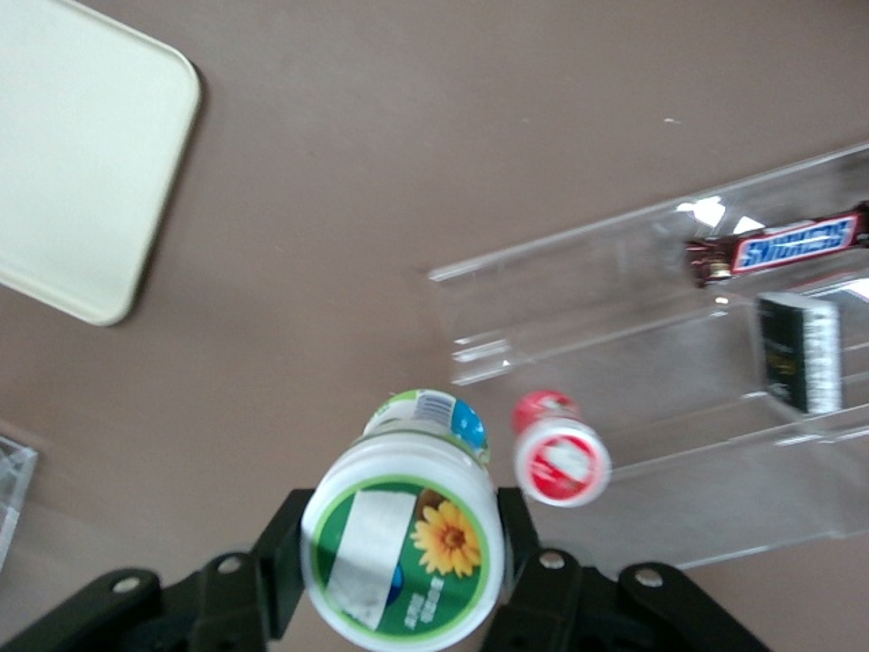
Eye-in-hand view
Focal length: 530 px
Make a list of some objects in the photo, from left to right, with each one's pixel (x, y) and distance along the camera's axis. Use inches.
- clear plastic tray: [16, 462], 21.3 in
- white plastic tray: [97, 113], 18.7 in
- red white small bottle: [560, 461], 12.8 in
- clear plastic tray: [611, 315], 18.7 in
- snickers chocolate bar: [718, 258], 16.6 in

